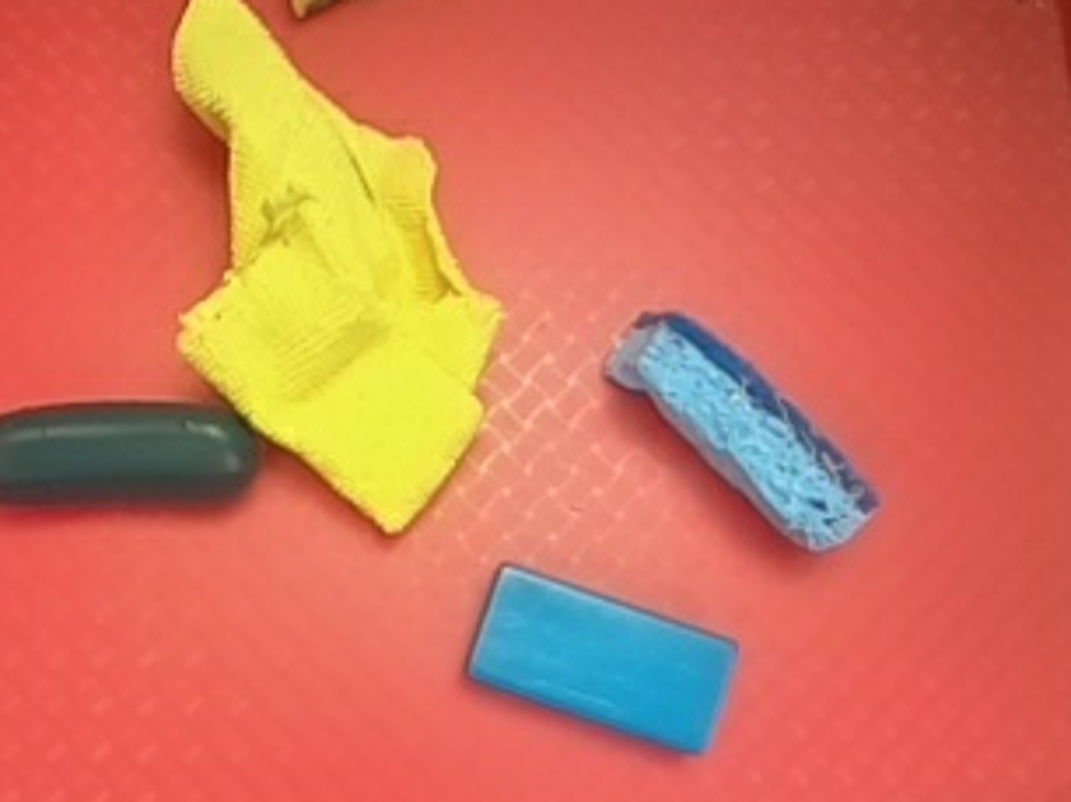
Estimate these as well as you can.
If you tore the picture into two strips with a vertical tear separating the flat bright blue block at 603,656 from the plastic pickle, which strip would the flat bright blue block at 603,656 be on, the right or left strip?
right
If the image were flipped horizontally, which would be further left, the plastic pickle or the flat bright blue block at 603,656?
the flat bright blue block
